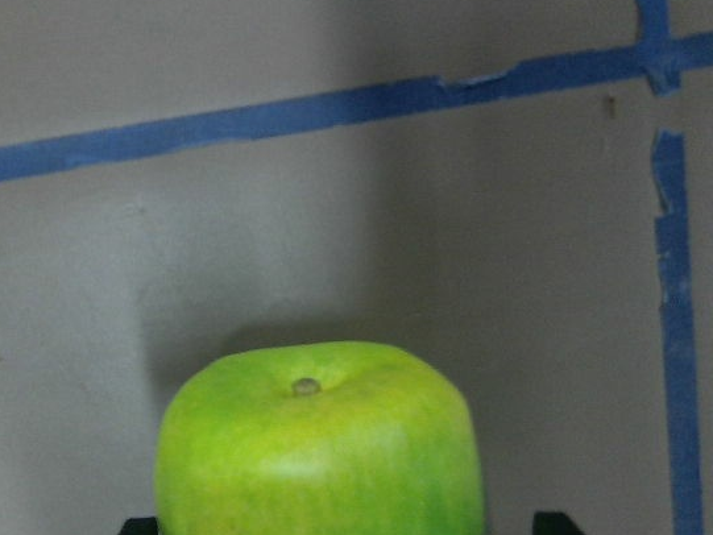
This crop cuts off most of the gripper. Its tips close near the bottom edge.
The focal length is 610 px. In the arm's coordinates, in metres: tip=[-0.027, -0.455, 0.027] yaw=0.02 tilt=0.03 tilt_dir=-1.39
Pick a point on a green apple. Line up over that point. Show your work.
Green apple: pixel (319, 478)
Going straight down, the gripper lands at: (342, 528)
Error right in the image ≈ -0.006 m
Error up in the image ≈ 0.025 m
Image right, in the arm's axes = (cos(yaw), sin(yaw)) = (cos(0.02), sin(0.02)) = (1.000, 0.020)
Image up, in the arm's axes = (-sin(yaw), cos(yaw)) = (-0.020, 1.000)
Move = error right × image right + error up × image up = -0.006 × (1.000, 0.020) + 0.025 × (-0.020, 1.000) = (-0.007, 0.025) m
Target = tip + move = (-0.027, -0.455) + (-0.007, 0.025) = (-0.034, -0.430) m
Distance to move = √((-0.007)² + 0.025²) = 0.026 m
Already lined up (within 0.02 m)? 0.026 ≥ 0.02, so no
